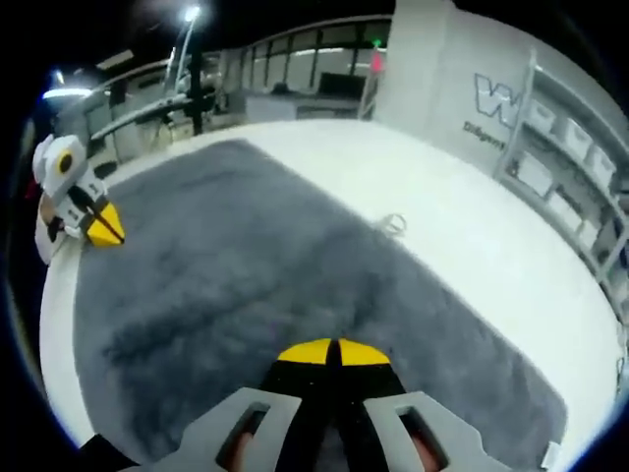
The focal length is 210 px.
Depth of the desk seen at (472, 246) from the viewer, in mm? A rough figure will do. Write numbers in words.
two hundred thirty-one millimetres
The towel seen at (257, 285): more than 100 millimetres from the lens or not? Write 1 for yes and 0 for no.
1
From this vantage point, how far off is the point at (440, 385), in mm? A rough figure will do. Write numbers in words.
one hundred four millimetres
